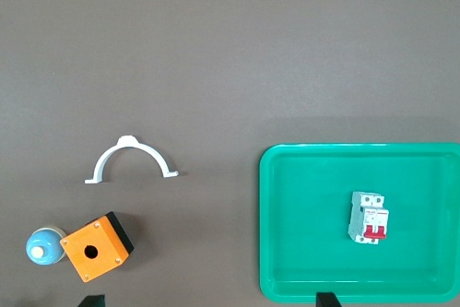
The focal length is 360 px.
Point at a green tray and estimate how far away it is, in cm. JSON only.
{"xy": [306, 224], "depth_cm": 60.0}
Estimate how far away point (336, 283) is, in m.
0.61
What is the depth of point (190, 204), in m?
0.60
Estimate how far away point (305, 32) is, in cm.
55.9
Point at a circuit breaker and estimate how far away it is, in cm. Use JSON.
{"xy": [370, 218], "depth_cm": 52.9}
